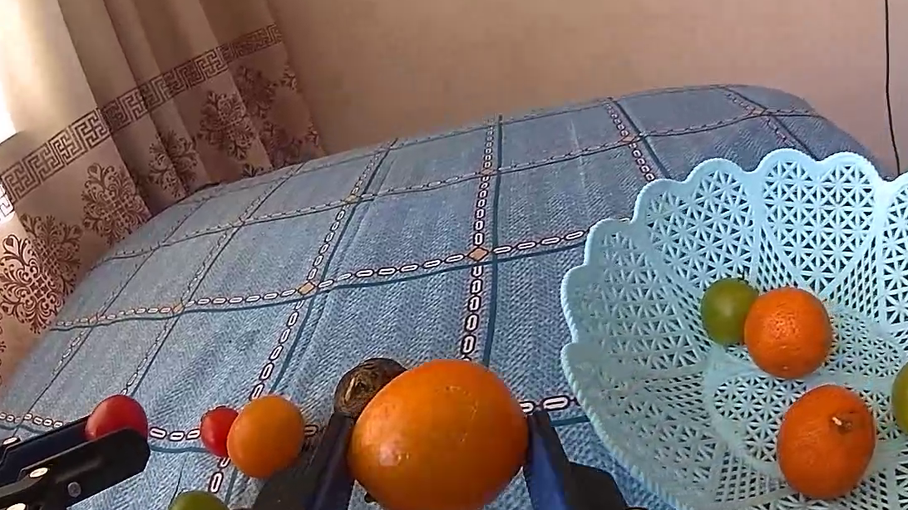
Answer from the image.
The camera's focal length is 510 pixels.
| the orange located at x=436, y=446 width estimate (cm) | 3.9 |
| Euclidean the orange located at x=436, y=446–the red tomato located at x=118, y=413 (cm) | 14.3 |
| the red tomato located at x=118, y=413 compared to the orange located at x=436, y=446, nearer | orange |
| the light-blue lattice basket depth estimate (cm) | 19.1 |
